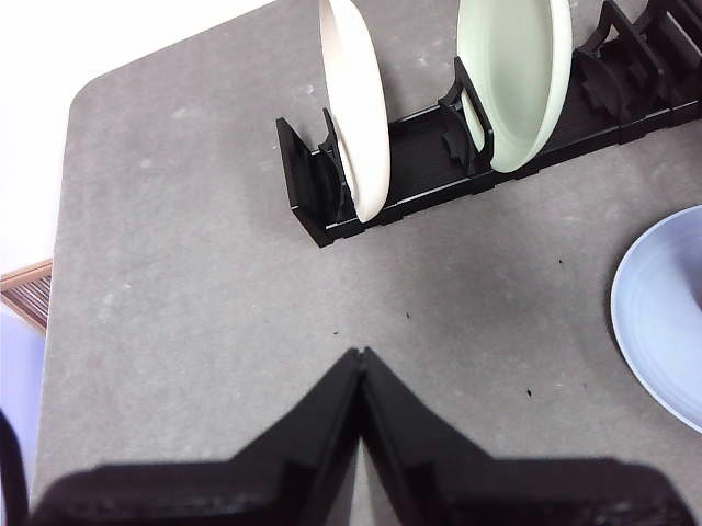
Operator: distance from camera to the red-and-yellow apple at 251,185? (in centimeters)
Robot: no red-and-yellow apple visible
